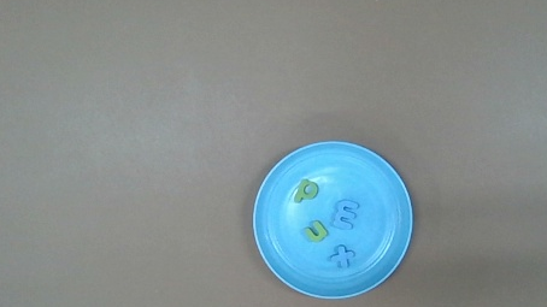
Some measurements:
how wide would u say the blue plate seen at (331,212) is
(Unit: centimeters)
approx. 19.9 cm
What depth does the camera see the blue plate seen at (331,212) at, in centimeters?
approx. 60.7 cm
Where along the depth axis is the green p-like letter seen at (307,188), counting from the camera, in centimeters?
approx. 60.4 cm
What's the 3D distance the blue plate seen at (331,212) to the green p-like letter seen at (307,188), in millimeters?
approx. 44 mm
